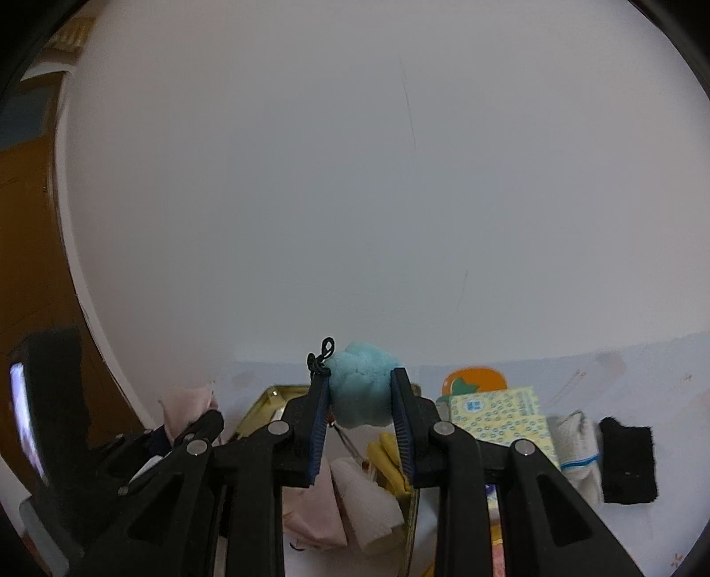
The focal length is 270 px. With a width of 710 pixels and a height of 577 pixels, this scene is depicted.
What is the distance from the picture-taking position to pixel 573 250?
0.223 metres

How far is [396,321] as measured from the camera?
33.5 cm

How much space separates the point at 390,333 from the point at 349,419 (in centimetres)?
24.0

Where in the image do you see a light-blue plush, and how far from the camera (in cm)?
(359, 401), 11.1 cm

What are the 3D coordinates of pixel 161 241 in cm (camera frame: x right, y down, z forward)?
(-33.9, -12.5, 38.6)

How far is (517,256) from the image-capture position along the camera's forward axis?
0.821 feet

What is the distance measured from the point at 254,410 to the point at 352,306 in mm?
176

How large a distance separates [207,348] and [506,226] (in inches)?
21.08

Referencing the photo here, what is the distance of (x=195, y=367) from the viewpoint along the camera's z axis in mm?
529

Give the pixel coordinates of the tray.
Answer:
[266, 406]

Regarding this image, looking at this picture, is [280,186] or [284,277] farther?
[284,277]

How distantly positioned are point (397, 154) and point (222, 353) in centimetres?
44.5

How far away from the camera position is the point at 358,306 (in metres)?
0.341

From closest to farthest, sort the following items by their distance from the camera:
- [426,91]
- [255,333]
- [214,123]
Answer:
[426,91] → [214,123] → [255,333]

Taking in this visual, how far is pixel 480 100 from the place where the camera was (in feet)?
0.606

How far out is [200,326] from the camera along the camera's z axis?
1.502 ft

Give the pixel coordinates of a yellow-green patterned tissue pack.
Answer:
(496, 421)

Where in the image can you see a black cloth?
(627, 462)

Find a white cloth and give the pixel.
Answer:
(368, 506)

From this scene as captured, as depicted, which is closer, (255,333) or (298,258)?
(298,258)

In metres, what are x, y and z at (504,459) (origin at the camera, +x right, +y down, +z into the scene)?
(0.047, 0.046, 0.065)

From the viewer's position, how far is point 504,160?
20.8cm
